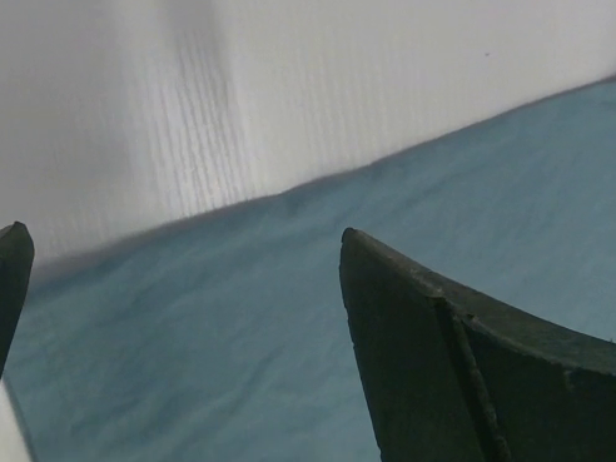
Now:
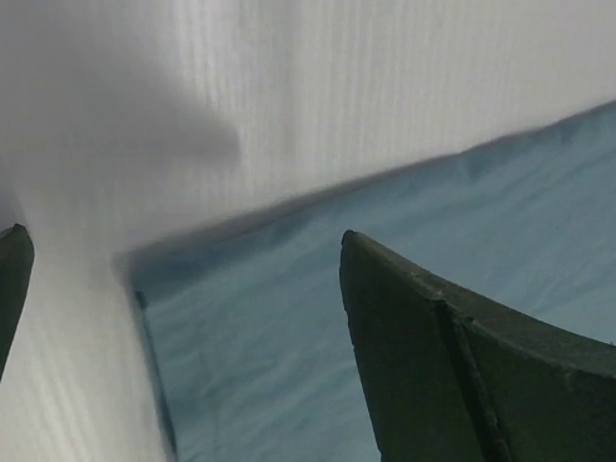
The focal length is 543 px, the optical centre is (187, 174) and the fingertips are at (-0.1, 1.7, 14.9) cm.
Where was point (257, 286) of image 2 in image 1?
[104, 319]
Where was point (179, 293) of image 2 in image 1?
[25, 325]
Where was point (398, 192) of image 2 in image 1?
[219, 229]
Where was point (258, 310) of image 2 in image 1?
[110, 343]
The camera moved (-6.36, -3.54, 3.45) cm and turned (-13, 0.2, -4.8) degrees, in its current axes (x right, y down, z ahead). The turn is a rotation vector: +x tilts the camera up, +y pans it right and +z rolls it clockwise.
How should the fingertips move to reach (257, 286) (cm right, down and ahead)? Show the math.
Same point in image 1: (104, 319)
Lens distortion: small
Corrected for the turn = (104, 319) rotated by (13, -0.2, 4.8) degrees = (98, 185)
Disparity in x = 98 − 257 = -159 px
Pixels from centre = 98 − 187 = -89 px
Depth = (focal length × move right − pixels from centre × move ahead) / disparity = (543 × (-6.36) − (-89) × 3.45) / (-159) = (-3453.48 − (-307.05)) / (-159) = -3146.43 / (-159) = 19.8 cm
Right of the camera = (x − centre x) × depth / focal length = (257 − 187) × 19.8 / 543 = 2.6 cm
Down from the camera = (y − centre y) × depth / focal length = (286 − 174) × 19.8 / 543 = 4.1 cm
Offset = (right, down, depth) − fingertips = (2.6, 4.1, 19.8) − (-0.1, 1.7, 14.9) = (2.7, 2.4, 4.9) cm
Would closing now pinch that exact spot? no
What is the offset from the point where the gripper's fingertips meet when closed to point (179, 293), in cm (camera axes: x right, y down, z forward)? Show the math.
Same point in image 1: (25, 325)
Lens distortion: small
Corrected for the turn = (25, 325) rotated by (13, -0.2, 4.8) degrees = (22, 185)
Disparity in x = 22 − 179 = -157 px
Pixels from centre = 22 − 187 = -165 px
Depth = (focal length × move right − pixels from centre × move ahead) / disparity = (543 × (-6.36) − (-165) × 3.45) / (-157) = (-3453.48 − (-569.25)) / (-157) = -2884.23 / (-157) = 18.4 cm
Right of the camera = (x − centre x) × depth / focal length = (179 − 187) × 18.4 / 543 = -0.3 cm
Down from the camera = (y − centre y) × depth / focal length = (293 − 174) × 18.4 / 543 = 4.0 cm
Offset = (right, down, depth) − fingertips = (-0.3, 4.0, 18.4) − (-0.1, 1.7, 14.9) = (-0.2, 2.3, 3.5) cm
Would closing now pinch that exact spot? no
